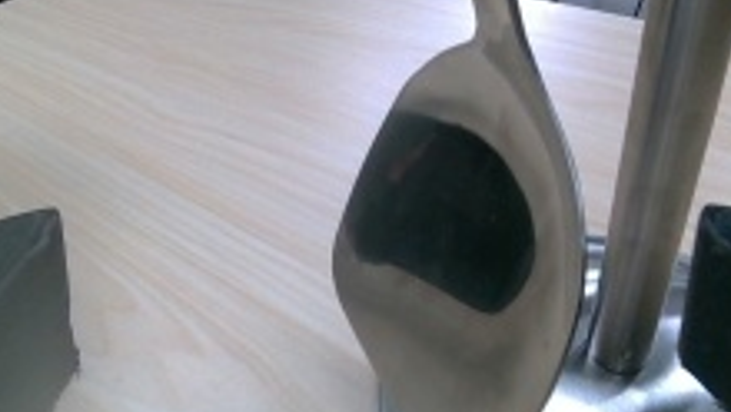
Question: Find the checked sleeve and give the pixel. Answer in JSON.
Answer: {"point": null}

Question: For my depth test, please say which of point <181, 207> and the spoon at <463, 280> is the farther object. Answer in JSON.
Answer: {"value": "point <181, 207>"}

